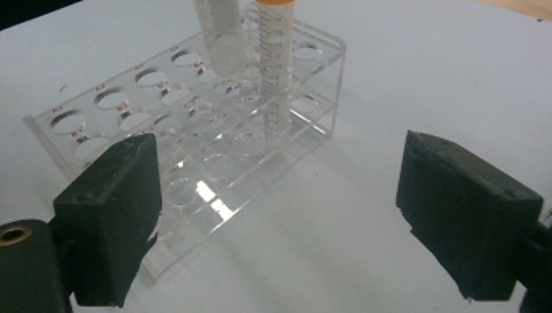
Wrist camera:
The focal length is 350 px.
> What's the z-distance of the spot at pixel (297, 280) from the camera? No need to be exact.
Approximately 0.18 m
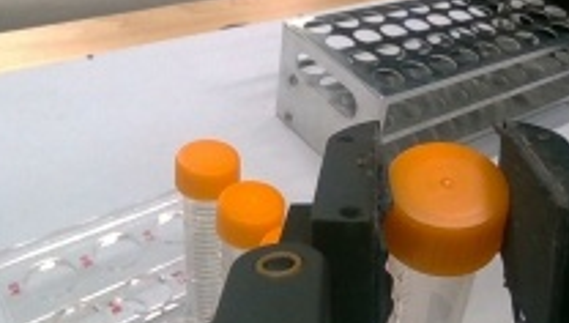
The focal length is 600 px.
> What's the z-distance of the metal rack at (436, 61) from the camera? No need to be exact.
Approximately 0.38 m
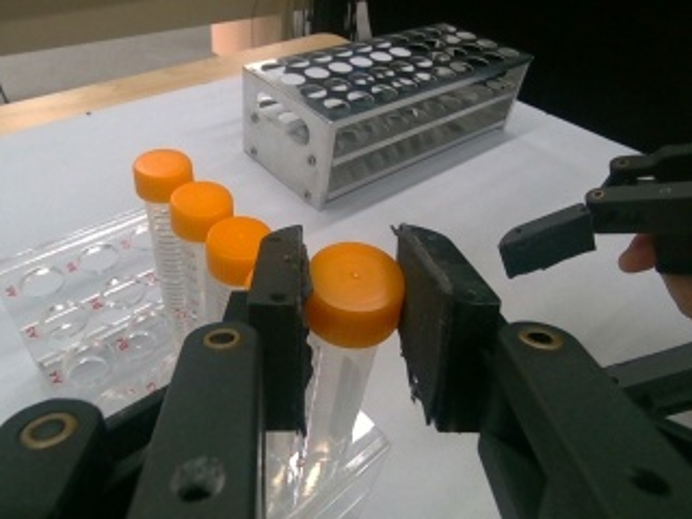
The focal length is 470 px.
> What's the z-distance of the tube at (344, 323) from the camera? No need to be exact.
Approximately 0.10 m
